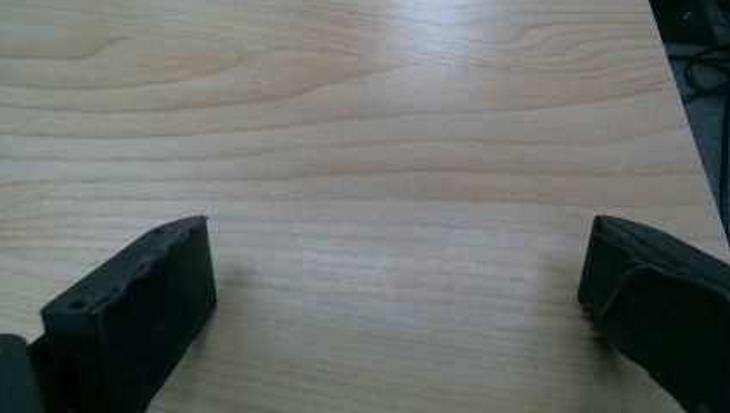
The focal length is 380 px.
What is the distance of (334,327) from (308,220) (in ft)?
0.099

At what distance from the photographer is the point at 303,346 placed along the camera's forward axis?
3.60 inches

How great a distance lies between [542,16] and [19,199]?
0.616ft

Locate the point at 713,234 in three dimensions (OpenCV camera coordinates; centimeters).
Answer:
(9.7, 0.8, 10.4)

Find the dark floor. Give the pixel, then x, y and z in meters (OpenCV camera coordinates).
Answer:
(703, 76), at (0.957, -0.368, 1.059)

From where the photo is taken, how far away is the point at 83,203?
0.357ft

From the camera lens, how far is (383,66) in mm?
133

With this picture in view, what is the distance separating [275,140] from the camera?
0.118 m

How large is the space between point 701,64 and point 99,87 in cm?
147.2

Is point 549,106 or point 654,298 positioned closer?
point 654,298

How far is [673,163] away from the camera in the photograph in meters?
0.115

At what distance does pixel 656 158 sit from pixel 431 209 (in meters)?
0.073

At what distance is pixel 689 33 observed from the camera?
1.136 m

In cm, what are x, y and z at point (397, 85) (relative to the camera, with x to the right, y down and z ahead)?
(1.1, -4.2, 12.9)

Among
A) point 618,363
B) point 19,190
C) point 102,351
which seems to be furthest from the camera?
point 19,190

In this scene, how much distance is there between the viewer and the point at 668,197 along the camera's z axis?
109 mm

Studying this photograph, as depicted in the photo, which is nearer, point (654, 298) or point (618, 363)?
point (654, 298)

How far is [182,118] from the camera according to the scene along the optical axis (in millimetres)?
122
